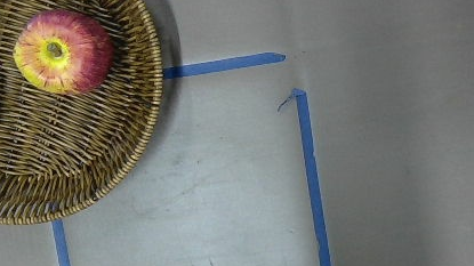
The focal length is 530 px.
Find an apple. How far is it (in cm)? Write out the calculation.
Location: (62, 53)
Opposite edges: (50, 92), (76, 13)
Span in the image = sqrt((76 - 50)^2 + (92 - 13)^2) = 83 px
Actual span ≈ 6.5 cm
Distance = focal length * actual span / span in the image = 530 * 6.5 / 83 = 41.5 cm
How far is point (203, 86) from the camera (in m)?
0.48
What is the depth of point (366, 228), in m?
0.49
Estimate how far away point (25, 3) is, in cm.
46.3
